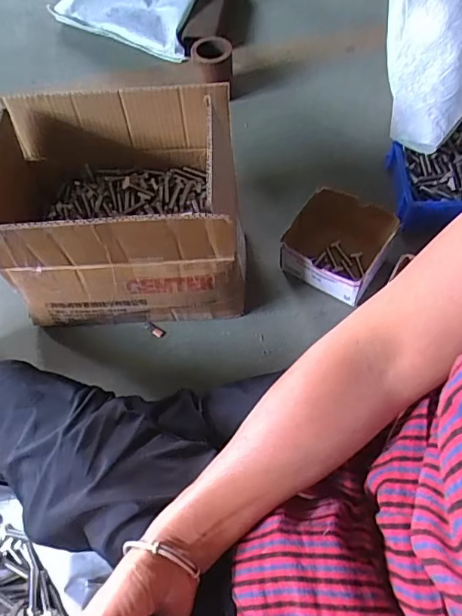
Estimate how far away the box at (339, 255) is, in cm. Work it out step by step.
Edge pixels: (356, 198), (312, 287)
Physical size: about 16.4 cm
Size in pixels = sqrt((356 - 312)^2 + (287 - 198)^2) = 99 px
Focal length: about 490 px
Depth = focal length * physical size / size in pixels = 490 * 16.4 / 99 = 81.2 cm
